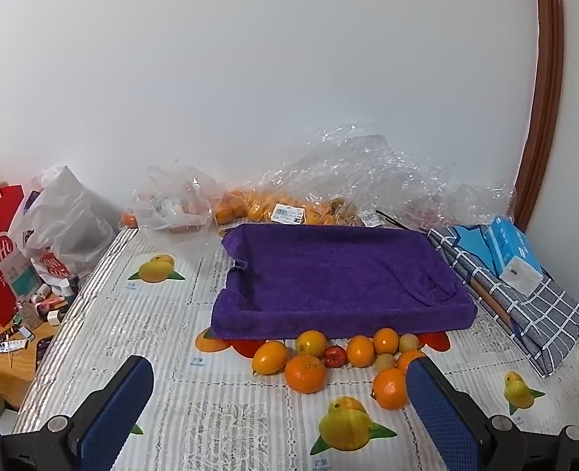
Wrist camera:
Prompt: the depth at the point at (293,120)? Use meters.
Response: About 0.593 meters

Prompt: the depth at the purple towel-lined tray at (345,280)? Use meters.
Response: About 0.441 meters

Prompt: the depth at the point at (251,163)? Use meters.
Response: About 0.628 meters

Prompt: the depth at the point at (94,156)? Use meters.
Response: About 0.587 meters

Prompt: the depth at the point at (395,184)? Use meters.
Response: About 0.621 meters

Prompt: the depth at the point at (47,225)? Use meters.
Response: About 0.457 meters

